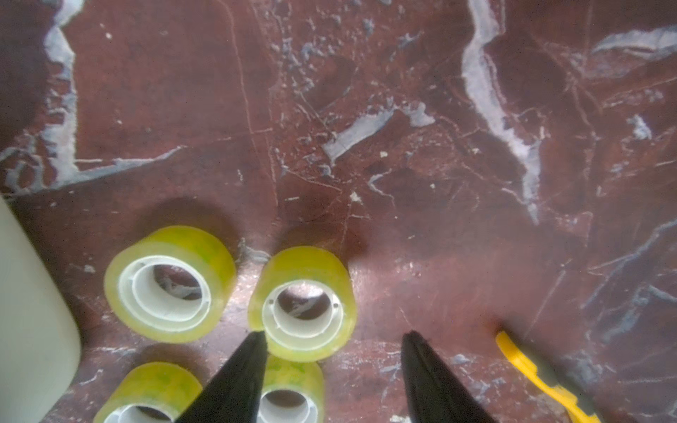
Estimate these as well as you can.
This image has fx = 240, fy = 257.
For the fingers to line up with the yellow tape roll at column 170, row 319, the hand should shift 7 centimetres left.
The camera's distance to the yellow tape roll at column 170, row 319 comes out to 11 centimetres.
